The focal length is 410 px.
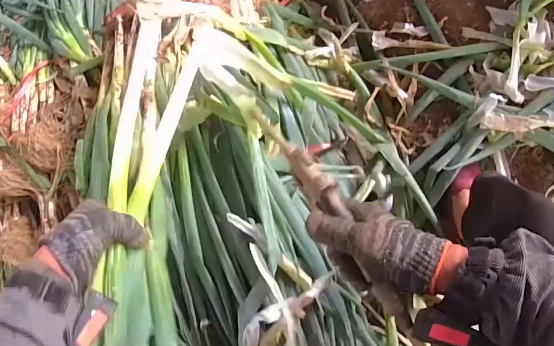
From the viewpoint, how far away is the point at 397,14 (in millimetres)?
889

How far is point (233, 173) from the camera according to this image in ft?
2.274

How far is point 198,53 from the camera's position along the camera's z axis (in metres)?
0.511

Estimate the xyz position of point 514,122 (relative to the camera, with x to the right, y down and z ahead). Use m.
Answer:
(0.458, -0.118, 0.692)

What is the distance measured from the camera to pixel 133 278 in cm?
39.4

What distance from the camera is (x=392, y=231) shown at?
0.339 m

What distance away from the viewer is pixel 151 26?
0.479 meters

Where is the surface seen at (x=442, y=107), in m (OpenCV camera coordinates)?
(0.353, -0.151, 0.817)

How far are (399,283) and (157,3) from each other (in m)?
0.425

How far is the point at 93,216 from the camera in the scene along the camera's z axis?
1.179 ft

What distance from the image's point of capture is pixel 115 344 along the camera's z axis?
0.363 metres

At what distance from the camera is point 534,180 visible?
0.720m

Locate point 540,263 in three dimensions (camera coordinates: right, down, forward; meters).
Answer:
(0.231, 0.065, 0.294)
